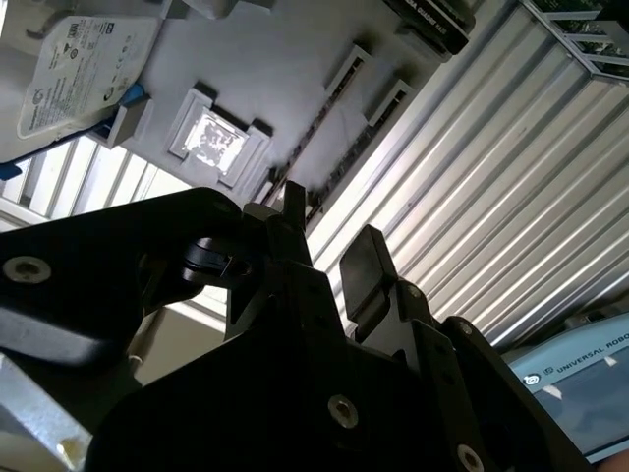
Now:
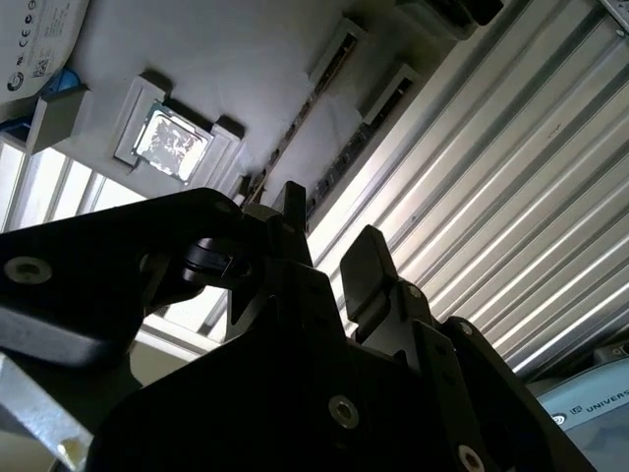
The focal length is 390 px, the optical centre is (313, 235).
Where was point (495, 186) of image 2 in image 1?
[477, 177]
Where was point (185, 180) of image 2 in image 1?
[224, 171]
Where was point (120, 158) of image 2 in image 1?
[173, 153]
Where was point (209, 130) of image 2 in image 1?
[246, 130]
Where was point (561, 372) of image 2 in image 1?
[539, 341]
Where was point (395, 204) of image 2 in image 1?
[394, 191]
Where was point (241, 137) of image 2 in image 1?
[270, 136]
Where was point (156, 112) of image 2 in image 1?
[204, 116]
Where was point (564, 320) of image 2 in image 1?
[540, 293]
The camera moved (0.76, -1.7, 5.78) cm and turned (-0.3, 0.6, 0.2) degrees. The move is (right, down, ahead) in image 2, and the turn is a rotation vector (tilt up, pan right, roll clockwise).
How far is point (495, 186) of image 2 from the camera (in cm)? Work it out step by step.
Match in image 1: (477, 177)
Lens distortion: small
With the camera's turn undone = (477, 177) rotated by (0.3, -0.6, -0.2) degrees = (472, 175)
Parallax in x = 472 - 495 = -23 px
Pixels from centre = 472 - 313 = 159 px
Depth = (focal length × move right - pixels from centre × move ahead) / parallax = (390 × 0.76 - 159 × 5.78) / (-23) = (296.4 - 919.02) / (-23) = -622.62 / (-23) = 27.1 cm
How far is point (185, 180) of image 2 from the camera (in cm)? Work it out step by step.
Match in image 1: (224, 171)
Lens distortion: small
With the camera's turn undone = (224, 171) rotated by (0.3, -0.6, -0.2) degrees = (219, 169)
Parallax in x = 219 - 185 = 34 px
Pixels from centre = 219 - 313 = -94 px
Depth = (focal length × move right - pixels from centre × move ahead) / parallax = (390 × 0.76 - (-94) × 5.78) / 34 = (296.4 - (-543.32)) / 34 = 839.72 / 34 = 24.7 cm
